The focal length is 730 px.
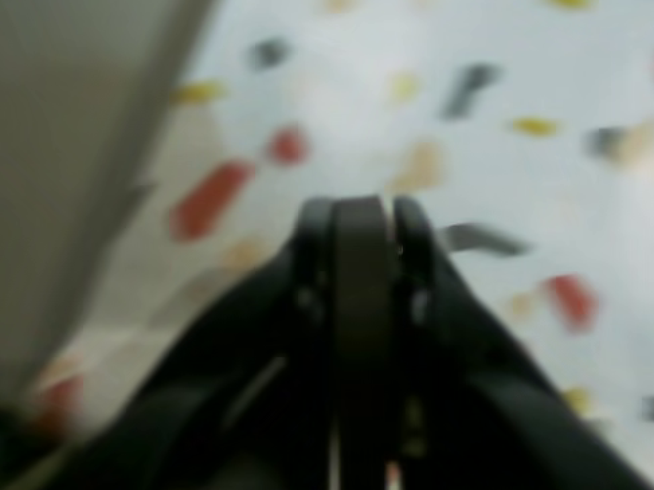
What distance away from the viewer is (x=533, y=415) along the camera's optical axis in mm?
75

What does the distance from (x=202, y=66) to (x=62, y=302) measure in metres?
0.068

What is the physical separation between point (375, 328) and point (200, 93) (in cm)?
9.3

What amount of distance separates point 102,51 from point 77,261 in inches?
2.07

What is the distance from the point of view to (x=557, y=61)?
17.1 cm

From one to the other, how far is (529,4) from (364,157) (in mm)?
52

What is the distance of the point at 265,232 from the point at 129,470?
0.104 meters

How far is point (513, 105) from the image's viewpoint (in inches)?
6.73

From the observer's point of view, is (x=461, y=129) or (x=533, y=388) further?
(x=461, y=129)

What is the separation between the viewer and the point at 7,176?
0.618 ft

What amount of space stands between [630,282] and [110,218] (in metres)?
0.125

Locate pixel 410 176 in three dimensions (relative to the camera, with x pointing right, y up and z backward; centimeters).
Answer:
(2.0, 1.6, -17.2)

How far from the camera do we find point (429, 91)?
17.3cm

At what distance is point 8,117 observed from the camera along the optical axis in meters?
0.189

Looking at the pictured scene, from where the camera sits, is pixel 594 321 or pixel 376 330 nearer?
pixel 376 330

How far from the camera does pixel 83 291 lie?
0.182 meters

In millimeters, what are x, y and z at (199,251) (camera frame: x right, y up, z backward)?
(-29, -2, -169)

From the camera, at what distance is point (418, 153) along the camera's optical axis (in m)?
0.172

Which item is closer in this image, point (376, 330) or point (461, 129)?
point (376, 330)

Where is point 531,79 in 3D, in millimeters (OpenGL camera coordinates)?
(48, 38, -171)

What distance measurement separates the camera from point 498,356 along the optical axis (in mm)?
86
